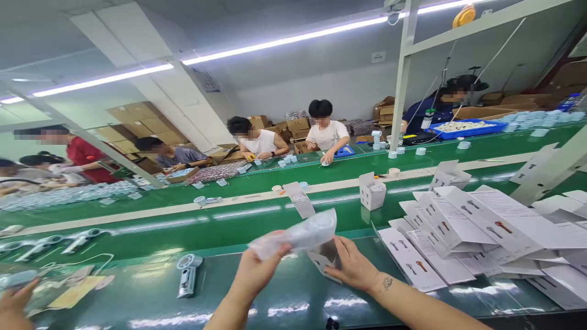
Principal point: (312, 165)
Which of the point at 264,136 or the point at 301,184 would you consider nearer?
the point at 301,184

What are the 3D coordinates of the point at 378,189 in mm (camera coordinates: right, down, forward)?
(274, 135, 607)

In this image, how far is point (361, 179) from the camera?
62.5 centimetres

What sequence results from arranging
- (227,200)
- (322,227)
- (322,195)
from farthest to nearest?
1. (227,200)
2. (322,195)
3. (322,227)

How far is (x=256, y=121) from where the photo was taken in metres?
3.590

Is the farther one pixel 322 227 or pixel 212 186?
pixel 212 186

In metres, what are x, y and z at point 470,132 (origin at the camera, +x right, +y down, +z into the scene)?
(1.277, -0.350, 1.179)

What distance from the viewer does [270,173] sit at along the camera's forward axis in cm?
128.2

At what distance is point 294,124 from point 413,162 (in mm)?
2944

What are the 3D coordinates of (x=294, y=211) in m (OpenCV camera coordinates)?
(-0.100, 0.335, 0.782)

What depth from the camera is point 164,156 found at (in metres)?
1.845

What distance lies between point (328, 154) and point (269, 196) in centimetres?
55.0

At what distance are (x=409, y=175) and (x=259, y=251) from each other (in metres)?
0.933

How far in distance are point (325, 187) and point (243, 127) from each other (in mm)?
953

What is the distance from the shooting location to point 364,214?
0.742 m

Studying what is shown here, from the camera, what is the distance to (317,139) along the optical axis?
1548 mm

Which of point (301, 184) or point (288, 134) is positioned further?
point (288, 134)

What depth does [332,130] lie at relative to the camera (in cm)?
138.8

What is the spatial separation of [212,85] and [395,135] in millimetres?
4119

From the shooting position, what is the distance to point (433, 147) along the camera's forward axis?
1.073 metres

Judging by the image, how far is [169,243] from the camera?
82.9 cm

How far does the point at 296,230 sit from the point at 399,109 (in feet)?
3.445

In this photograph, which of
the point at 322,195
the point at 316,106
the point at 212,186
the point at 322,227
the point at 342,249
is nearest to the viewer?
the point at 322,227
